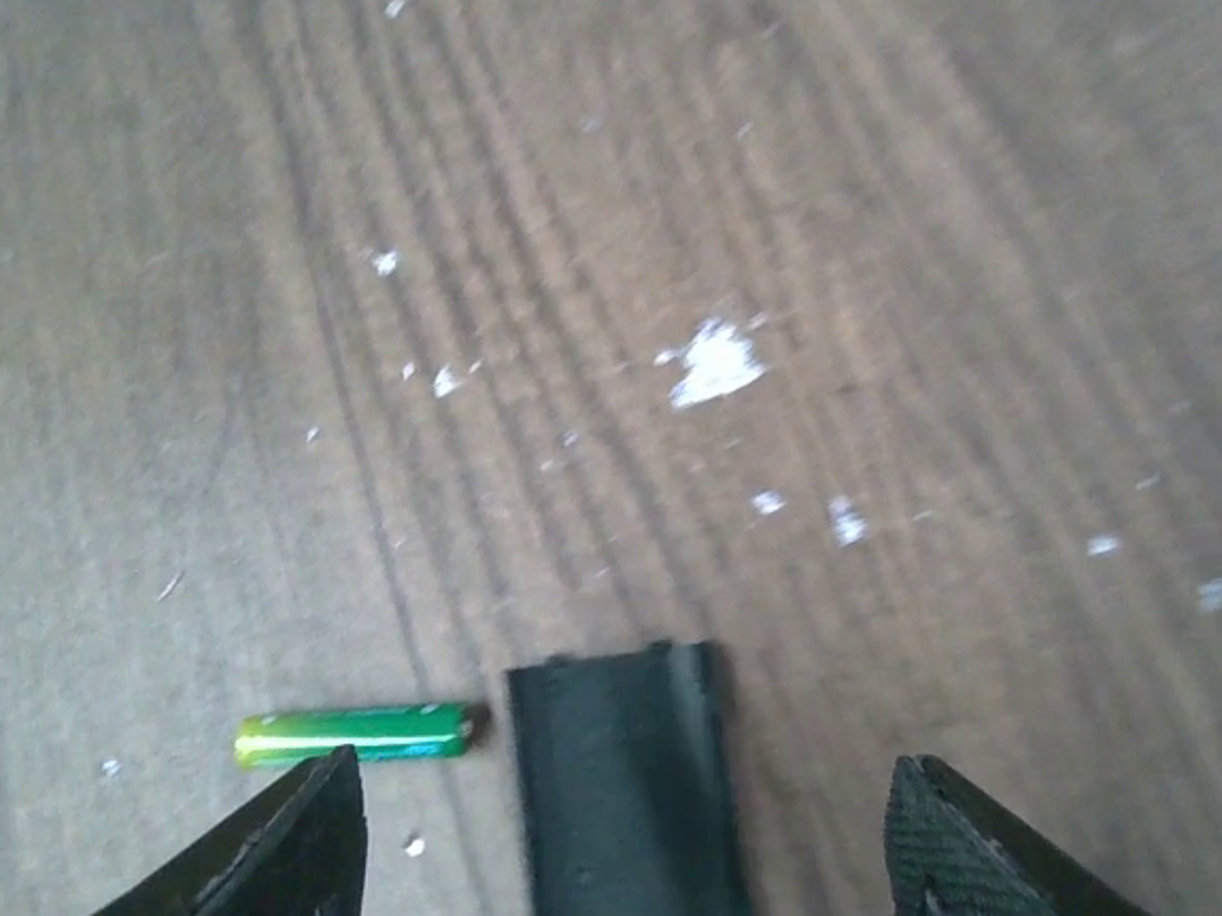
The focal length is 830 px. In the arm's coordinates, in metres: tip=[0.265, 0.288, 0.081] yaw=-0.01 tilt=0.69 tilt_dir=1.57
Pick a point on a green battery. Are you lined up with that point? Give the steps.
Green battery: pixel (430, 730)
Where the gripper would land if lowered straight down: (659, 772)
Error right in the picture ≈ -0.043 m
Error up in the picture ≈ 0.008 m
Picture right, in the arm's axes = (cos(yaw), sin(yaw)) = (cos(-0.01), sin(-0.01)) = (1.000, -0.010)
Picture up, in the arm's axes = (-sin(yaw), cos(yaw)) = (0.010, 1.000)
Move = error right × picture right + error up × picture up = -0.043 × (1.000, -0.010) + 0.008 × (0.010, 1.000) = (-0.043, 0.008) m
New position = tip + move = (0.265, 0.288) + (-0.043, 0.008) = (0.222, 0.296) m
Length of the move = √((-0.043)² + 0.008²) = 0.044 m
Lined up (within 0.02 m)? 0.044 ≥ 0.02, so no
